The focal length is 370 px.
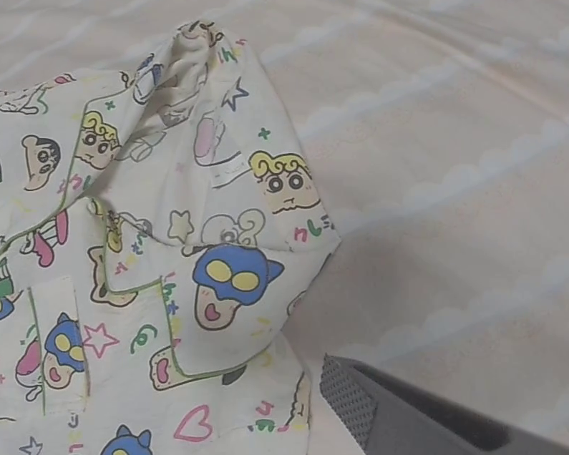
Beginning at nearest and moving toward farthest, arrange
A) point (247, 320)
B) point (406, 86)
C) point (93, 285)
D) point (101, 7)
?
point (247, 320)
point (93, 285)
point (406, 86)
point (101, 7)

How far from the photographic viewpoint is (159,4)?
1.062 ft

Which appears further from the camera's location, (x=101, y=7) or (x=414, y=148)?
(x=101, y=7)

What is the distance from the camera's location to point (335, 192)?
0.248 metres

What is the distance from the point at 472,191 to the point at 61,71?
0.374 meters

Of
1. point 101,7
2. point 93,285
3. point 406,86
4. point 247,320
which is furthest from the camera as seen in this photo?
point 101,7

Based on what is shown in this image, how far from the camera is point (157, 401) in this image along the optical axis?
193 mm

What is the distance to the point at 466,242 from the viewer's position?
233 mm

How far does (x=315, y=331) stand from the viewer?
222mm

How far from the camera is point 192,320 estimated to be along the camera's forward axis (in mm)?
200

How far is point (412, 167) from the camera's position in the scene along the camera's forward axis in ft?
0.819

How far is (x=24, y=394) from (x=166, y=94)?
255 millimetres

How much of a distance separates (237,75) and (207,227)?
0.114m

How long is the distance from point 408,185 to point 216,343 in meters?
0.152

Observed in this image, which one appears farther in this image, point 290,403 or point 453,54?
point 453,54

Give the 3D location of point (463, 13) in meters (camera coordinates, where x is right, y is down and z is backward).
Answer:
(0.161, -0.166, -0.284)

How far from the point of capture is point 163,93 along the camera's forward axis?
0.879 feet

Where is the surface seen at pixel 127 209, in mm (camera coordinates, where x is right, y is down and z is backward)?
(-113, -12, -254)

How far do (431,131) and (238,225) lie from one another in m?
0.146

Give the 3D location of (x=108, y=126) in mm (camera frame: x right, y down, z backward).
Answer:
(-126, -75, -245)

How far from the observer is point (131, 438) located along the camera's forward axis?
188mm

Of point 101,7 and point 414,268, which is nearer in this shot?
point 414,268

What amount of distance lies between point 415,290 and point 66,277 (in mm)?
229
